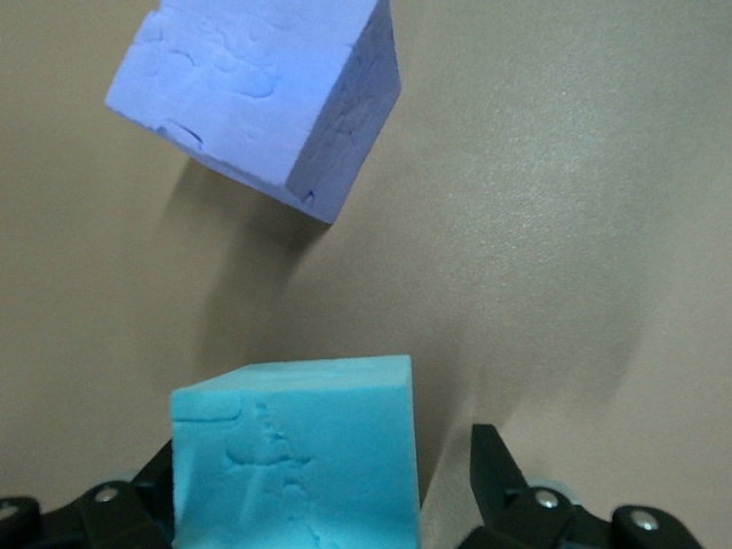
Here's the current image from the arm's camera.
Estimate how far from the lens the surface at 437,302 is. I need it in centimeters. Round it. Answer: 16 centimeters
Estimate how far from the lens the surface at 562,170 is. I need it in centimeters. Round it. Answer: 16 centimeters
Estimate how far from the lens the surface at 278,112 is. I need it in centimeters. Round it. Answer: 11 centimeters
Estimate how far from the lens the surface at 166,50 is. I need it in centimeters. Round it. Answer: 12 centimeters
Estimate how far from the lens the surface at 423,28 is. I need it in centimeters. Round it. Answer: 17 centimeters
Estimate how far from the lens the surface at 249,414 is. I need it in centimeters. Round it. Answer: 11 centimeters
